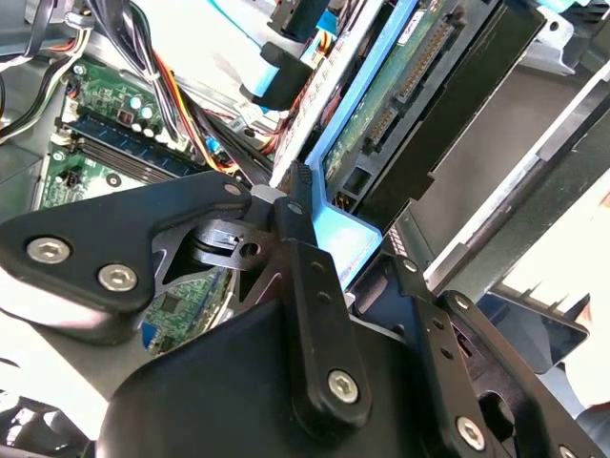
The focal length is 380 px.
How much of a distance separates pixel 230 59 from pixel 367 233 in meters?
0.208

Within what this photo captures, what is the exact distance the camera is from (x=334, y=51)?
0.176m

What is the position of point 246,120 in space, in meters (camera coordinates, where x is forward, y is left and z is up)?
(0.246, 0.038, 0.069)

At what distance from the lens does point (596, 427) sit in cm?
49.1

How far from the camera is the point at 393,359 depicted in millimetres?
85

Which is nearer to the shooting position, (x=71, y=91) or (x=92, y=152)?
(x=71, y=91)

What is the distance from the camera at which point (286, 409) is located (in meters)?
0.061

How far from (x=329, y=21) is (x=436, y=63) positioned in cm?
8.4

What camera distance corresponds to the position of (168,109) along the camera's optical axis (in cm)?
22.8

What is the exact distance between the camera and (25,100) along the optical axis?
0.278 metres

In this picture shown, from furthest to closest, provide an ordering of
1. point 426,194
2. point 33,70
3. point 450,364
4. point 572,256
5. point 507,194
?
1. point 572,256
2. point 33,70
3. point 426,194
4. point 507,194
5. point 450,364

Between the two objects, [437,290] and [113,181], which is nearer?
[437,290]

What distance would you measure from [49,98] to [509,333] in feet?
1.573

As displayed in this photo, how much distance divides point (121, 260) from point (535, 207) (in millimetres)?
146

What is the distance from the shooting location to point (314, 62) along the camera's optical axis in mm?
202

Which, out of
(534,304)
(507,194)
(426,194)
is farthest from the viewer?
(534,304)

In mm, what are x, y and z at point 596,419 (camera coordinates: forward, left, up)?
(492, -385, -254)

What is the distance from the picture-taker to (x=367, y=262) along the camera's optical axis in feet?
0.455

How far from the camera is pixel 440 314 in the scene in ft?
0.336

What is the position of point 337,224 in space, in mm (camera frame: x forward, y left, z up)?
(130, -12, 1)

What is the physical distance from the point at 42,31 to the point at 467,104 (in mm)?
214

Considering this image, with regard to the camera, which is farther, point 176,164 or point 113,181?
point 113,181

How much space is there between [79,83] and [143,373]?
0.279 m
